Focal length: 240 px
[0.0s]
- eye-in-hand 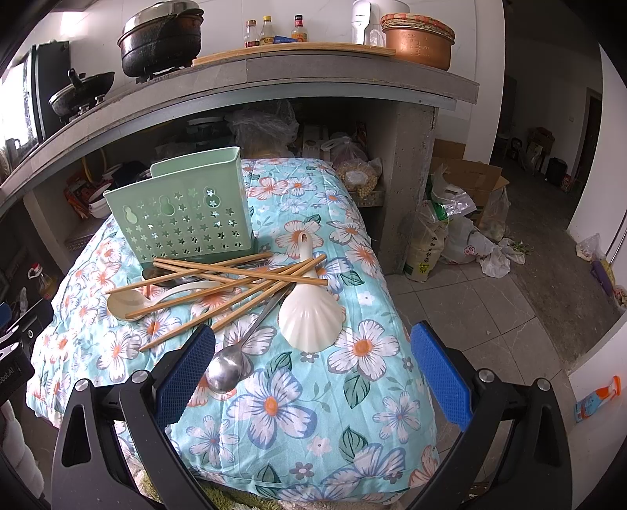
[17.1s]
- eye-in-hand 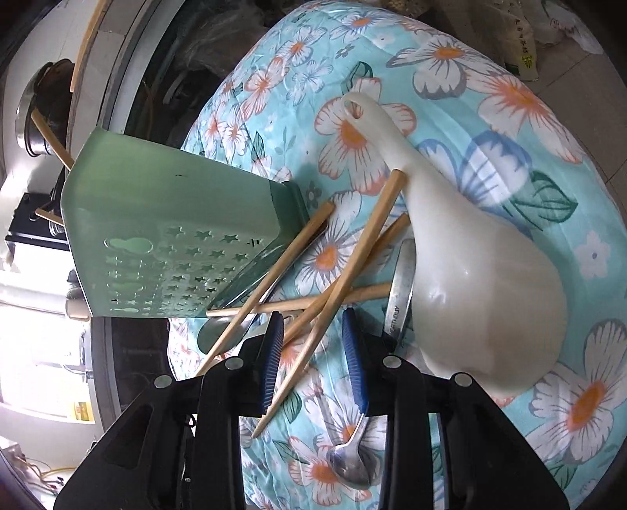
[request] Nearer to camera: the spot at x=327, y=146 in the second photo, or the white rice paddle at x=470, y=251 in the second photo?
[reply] The white rice paddle at x=470, y=251 in the second photo
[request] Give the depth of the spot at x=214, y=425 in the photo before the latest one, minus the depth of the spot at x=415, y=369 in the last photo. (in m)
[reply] 0.086 m
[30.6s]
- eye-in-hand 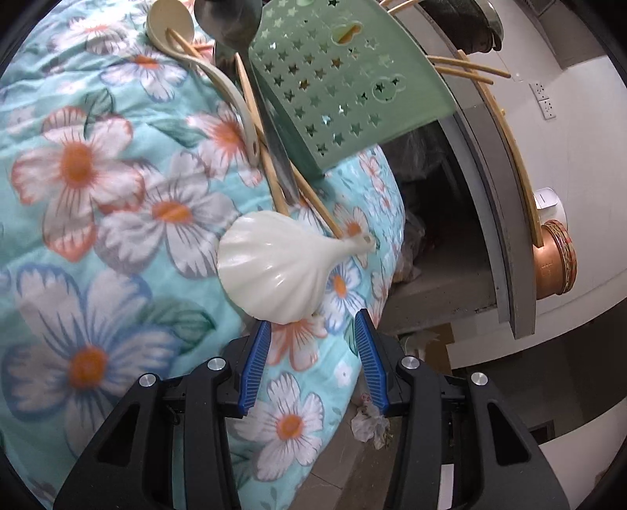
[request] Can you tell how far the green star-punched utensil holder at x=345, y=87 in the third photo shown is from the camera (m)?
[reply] 0.144 m
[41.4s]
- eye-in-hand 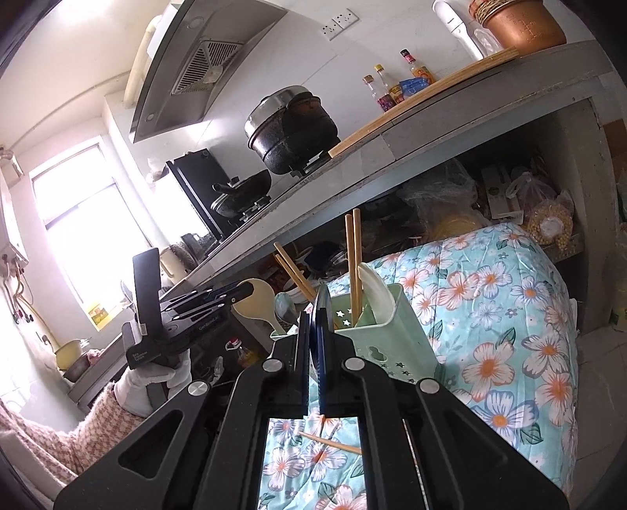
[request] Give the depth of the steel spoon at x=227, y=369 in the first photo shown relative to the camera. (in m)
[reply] 0.203 m
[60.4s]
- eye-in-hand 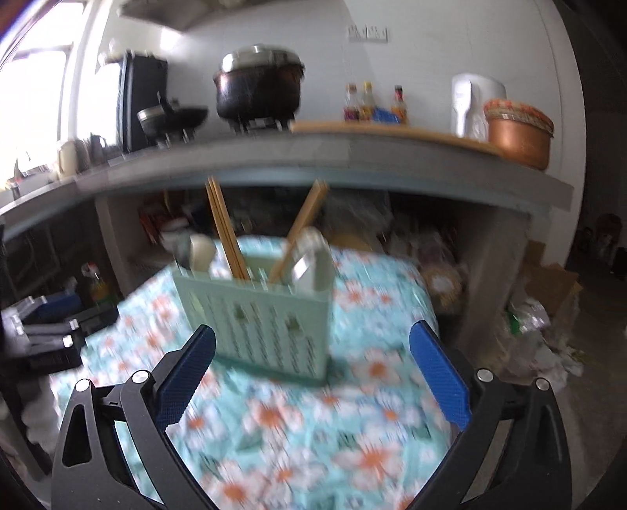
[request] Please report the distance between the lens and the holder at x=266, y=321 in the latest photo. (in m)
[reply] 0.231 m
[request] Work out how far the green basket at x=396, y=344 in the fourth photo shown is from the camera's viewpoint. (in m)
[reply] 0.192 m
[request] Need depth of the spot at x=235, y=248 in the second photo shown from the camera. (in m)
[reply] 0.139 m
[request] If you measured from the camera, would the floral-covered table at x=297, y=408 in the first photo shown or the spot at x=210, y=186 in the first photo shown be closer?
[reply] The floral-covered table at x=297, y=408 in the first photo shown
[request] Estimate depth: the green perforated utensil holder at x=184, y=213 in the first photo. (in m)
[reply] 0.251 m
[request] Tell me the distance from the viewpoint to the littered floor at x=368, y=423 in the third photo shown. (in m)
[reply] 0.933 m
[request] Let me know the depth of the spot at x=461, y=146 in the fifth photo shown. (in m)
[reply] 0.359 m
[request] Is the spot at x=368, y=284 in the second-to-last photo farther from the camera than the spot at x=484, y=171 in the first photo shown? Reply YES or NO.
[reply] NO
